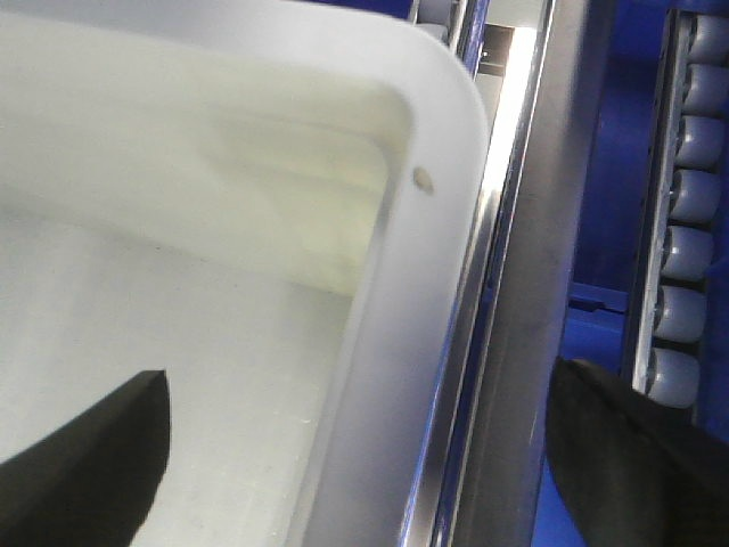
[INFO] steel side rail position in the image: (513, 286)
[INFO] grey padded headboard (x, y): Not in frame.
